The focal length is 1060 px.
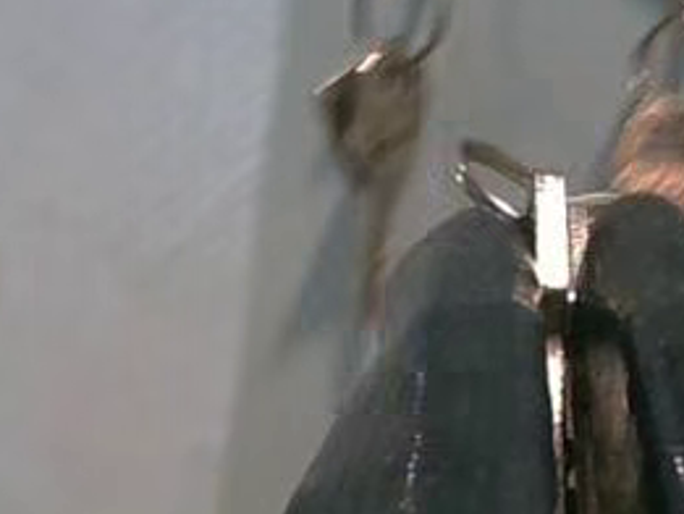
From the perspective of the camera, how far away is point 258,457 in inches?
11.65

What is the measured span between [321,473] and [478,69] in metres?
0.150

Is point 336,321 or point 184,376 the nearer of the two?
point 336,321

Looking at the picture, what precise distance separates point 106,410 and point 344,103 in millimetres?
180

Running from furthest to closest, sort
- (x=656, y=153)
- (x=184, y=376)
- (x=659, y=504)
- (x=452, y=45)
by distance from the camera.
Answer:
(x=184, y=376)
(x=452, y=45)
(x=656, y=153)
(x=659, y=504)

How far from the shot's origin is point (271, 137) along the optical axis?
26.7 centimetres

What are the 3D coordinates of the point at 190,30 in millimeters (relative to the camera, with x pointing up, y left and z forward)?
(60, 39, 284)

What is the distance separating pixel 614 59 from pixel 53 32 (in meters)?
0.202

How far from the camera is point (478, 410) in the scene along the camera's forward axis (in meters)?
0.067

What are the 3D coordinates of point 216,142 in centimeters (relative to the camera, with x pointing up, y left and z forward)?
(3.0, 3.2, 28.4)

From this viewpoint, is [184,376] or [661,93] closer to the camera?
[661,93]

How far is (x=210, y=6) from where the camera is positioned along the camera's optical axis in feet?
0.904

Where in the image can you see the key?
[551, 363]

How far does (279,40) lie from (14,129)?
136 mm

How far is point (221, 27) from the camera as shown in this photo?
0.897 feet

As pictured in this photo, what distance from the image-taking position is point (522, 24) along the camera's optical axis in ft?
0.650

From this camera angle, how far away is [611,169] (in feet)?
0.606

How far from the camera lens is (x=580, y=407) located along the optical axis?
0.083 metres
